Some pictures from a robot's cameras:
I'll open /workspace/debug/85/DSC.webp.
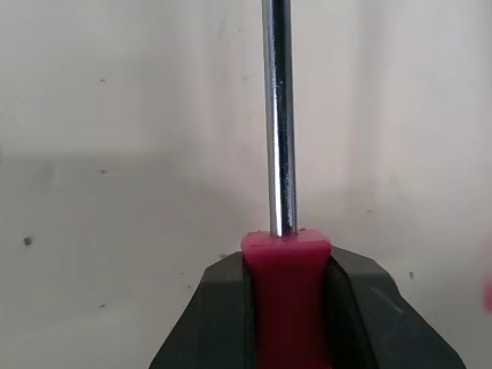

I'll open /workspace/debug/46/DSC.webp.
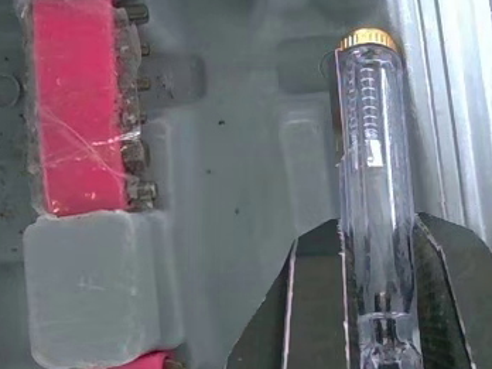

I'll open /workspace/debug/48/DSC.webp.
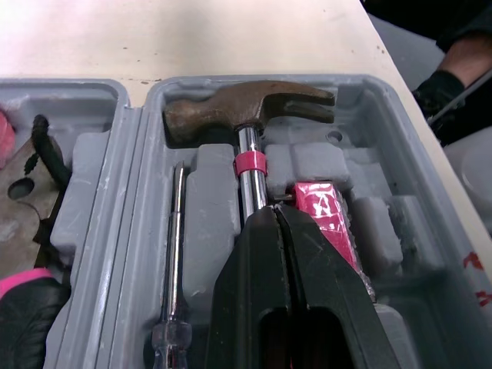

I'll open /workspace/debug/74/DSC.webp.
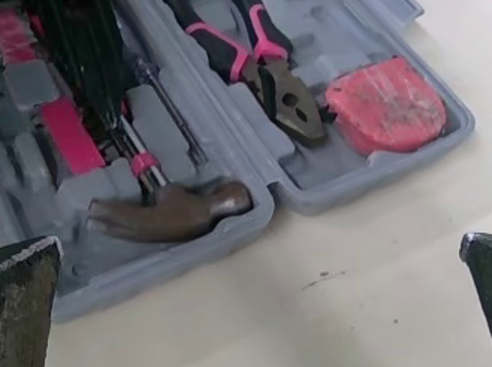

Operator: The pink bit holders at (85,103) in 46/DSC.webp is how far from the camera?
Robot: 11.8 cm.
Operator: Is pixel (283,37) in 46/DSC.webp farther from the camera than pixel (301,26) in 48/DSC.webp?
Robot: No.
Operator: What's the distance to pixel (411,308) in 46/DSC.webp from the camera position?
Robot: 8.9 cm.
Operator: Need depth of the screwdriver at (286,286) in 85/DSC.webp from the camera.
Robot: 8.5 cm.
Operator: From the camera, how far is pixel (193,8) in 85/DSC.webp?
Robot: 11.3 cm.
